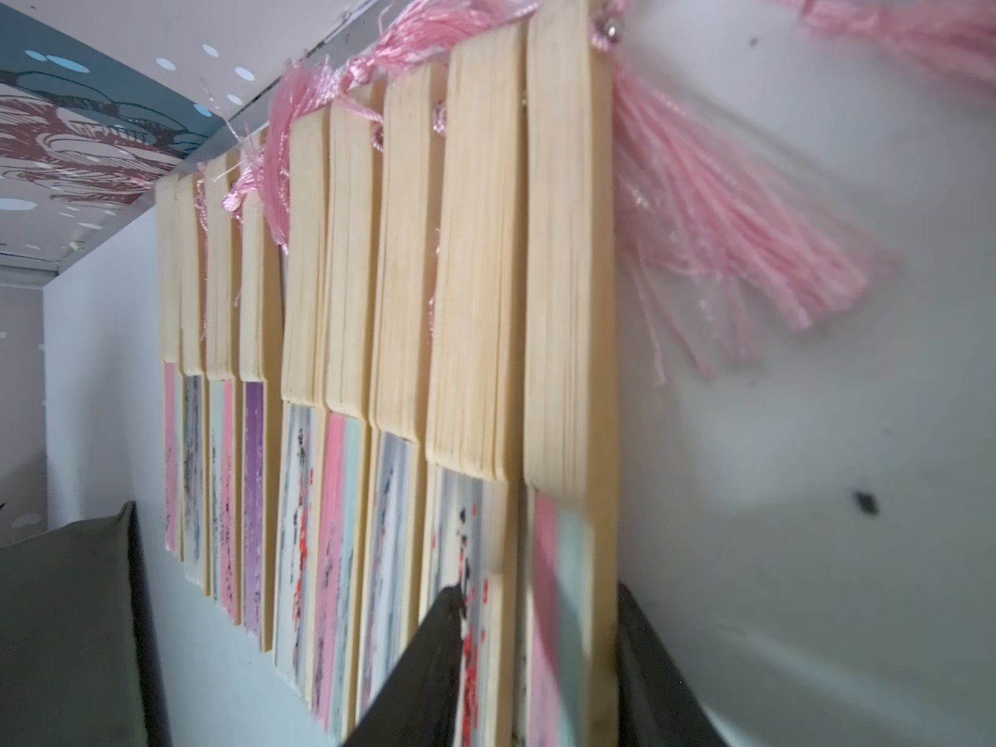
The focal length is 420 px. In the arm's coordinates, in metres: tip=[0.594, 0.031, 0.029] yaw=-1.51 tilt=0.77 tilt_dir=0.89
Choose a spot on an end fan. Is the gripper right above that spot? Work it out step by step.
End fan: pixel (569, 290)
Spot straight below the gripper: (535, 609)
Error right in the picture ≈ 0.009 m
Error up in the picture ≈ 0.067 m
Picture right, in the arm's axes = (cos(yaw), sin(yaw)) = (cos(-1.51), sin(-1.51)) = (0.061, -0.998)
Picture up, in the arm's axes = (-sin(yaw), cos(yaw)) = (0.998, 0.061)
Move = error right · picture right + error up · picture up = 0.009 · (0.061, -0.998) + 0.067 · (0.998, 0.061) = (0.067, -0.005) m
Goal = tip + move = (0.594, 0.031) + (0.067, -0.005) = (0.661, 0.026) m
Distance to move = √(0.067² + (-0.005)²) = 0.067 m
Lined up (within 0.02 m)? 0.067 ≥ 0.02, so no
